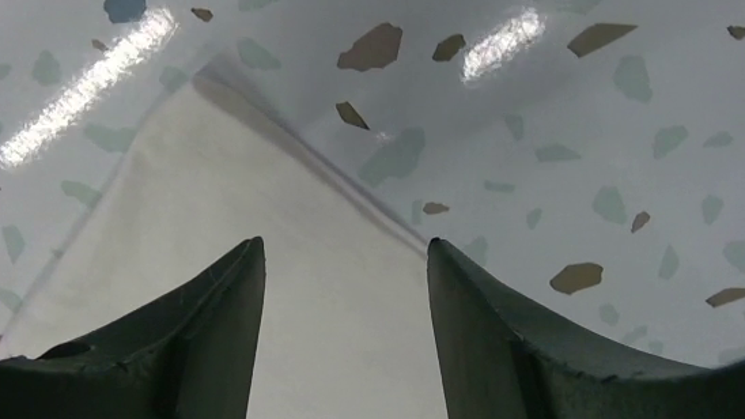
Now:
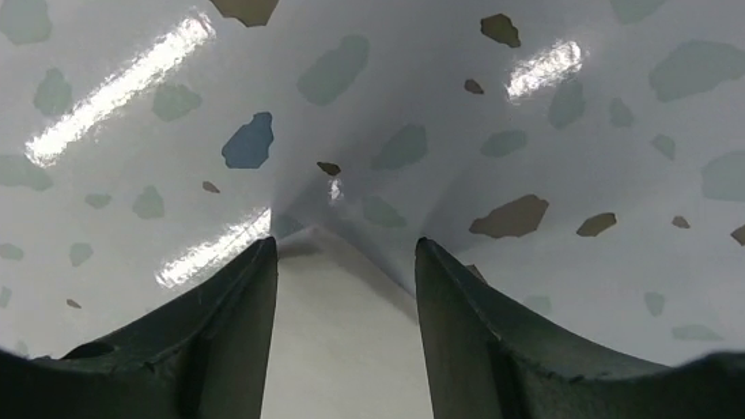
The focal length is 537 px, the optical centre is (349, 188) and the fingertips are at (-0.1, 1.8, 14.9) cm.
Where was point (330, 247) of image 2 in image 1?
[216, 97]
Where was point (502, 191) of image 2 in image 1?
[359, 21]
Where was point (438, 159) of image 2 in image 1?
out of view
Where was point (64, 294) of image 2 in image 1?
out of view
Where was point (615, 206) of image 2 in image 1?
[461, 27]
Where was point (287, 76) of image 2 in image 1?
out of view
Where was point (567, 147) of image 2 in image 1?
out of view
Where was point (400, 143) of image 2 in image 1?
out of view
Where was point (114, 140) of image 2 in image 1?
[5, 5]
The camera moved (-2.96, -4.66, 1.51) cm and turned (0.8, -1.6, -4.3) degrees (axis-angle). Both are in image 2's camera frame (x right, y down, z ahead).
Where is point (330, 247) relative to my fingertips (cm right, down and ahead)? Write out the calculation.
Match in image 1: (216, 97)
Lens distortion: small
With the camera's turn undone = (216, 97) rotated by (-0.8, 1.6, 4.3) degrees = (239, 96)
Disparity in y = 96 - 247 = -151 px
Pixels from centre = 96 - 188 = -92 px
Depth = (focal length * move down - pixels from centre * move ahead) / disparity = (537 * (-4.66) - (-92) * 1.51) / (-151) = (-2502.42 - (-138.92)) / (-151) = -2363.5 / (-151) = 15.7 cm
Right of the camera = (x - centre x) * depth / focal length = (330 - 349) * 15.7 / 537 = -0.6 cm
Down from the camera = (y - centre y) * depth / focal length = (247 - 188) * 15.7 / 537 = 1.7 cm
Offset = (right, down, depth) - fingertips = (-0.6, 1.7, 15.7) - (-0.1, 1.8, 14.9) = (-0.5, -0.1, 0.8) cm
Between the fingers? yes
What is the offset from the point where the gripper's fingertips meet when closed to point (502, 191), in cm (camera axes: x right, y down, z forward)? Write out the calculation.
Match in image 1: (359, 21)
Lens distortion: small
With the camera's turn undone = (359, 21) rotated by (-0.8, 1.6, 4.3) degrees = (386, 31)
Disparity in y = 31 - 191 = -160 px
Pixels from centre = 31 - 188 = -157 px
Depth = (focal length * move down - pixels from centre * move ahead) / disparity = (537 * (-4.66) - (-157) * 1.51) / (-160) = (-2502.42 - (-237.07)) / (-160) = -2265.35 / (-160) = 14.2 cm
Right of the camera = (x - centre x) * depth / focal length = (502 - 349) * 14.2 / 537 = 4.0 cm
Down from the camera = (y - centre y) * depth / focal length = (191 - 188) * 14.2 / 537 = 0.1 cm
Offset = (right, down, depth) - fingertips = (4.0, 0.1, 14.2) - (-0.1, 1.8, 14.9) = (4.1, -1.7, -0.7) cm
Between the fingers? maybe
